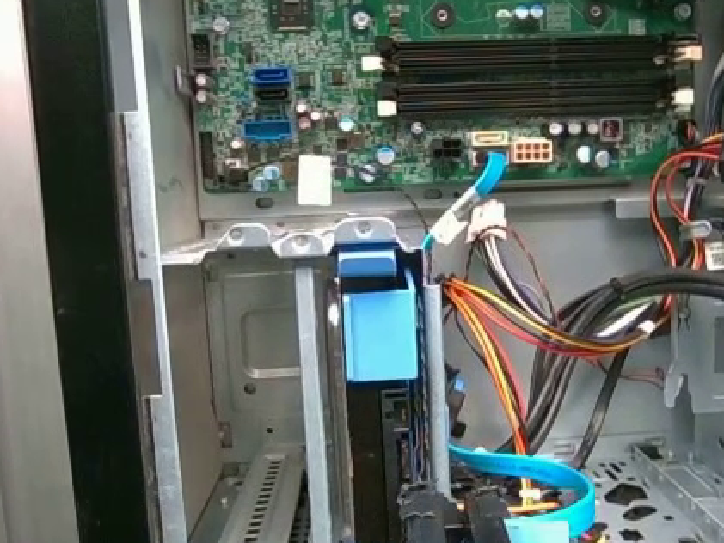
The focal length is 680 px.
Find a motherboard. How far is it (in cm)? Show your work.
Location: (396, 23)
Edge pixels: (188, 22), (692, 22)
Size in the image = 692 - 188 = 504 px
Physical size ≈ 25.1 cm
Distance from the camera = focal length · physical size / size in the image = 680 · 25.1 / 504 = 33.9 cm
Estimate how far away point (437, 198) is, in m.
0.353
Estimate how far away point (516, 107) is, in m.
0.337
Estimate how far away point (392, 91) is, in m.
0.321
